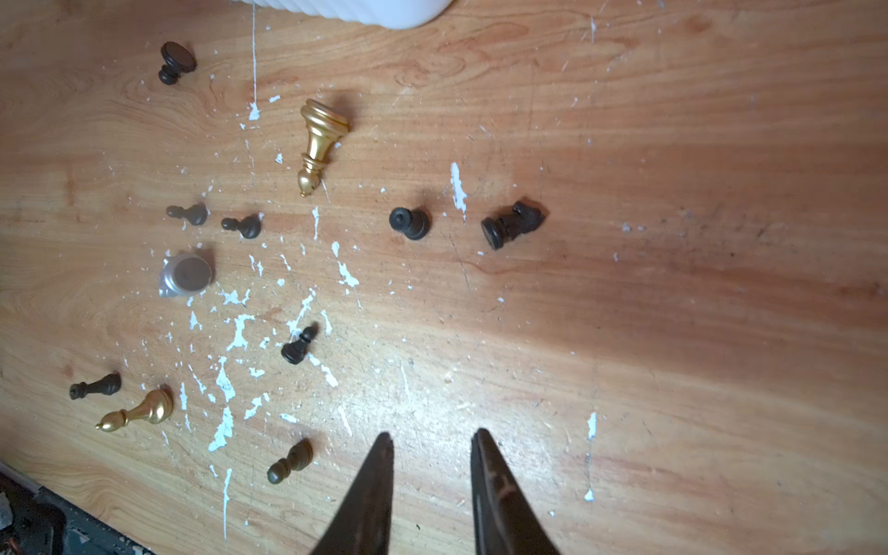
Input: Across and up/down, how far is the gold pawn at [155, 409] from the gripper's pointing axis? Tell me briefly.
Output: You'd move 8.9 inches to the left and 4.6 inches down.
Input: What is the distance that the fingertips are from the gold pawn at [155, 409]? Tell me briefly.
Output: 11.0 inches from the fingertips.
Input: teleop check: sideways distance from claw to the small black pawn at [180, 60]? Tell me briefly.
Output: Looks like 8.2 inches to the left.
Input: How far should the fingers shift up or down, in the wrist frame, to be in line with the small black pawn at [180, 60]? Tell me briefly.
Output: That's 4.6 inches up, gripper frame.
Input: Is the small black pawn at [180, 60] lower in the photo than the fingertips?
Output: No.
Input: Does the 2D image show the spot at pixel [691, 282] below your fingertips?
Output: No.
